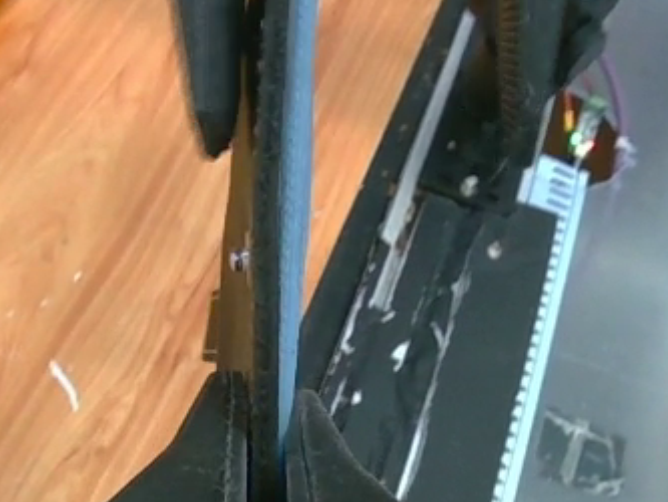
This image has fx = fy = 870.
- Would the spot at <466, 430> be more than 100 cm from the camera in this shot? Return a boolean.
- false
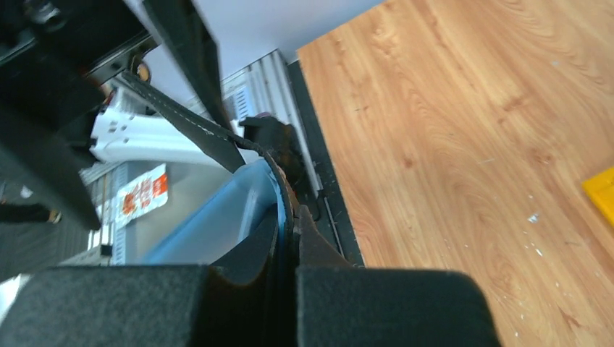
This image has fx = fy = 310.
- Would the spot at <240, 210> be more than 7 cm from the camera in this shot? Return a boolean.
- true
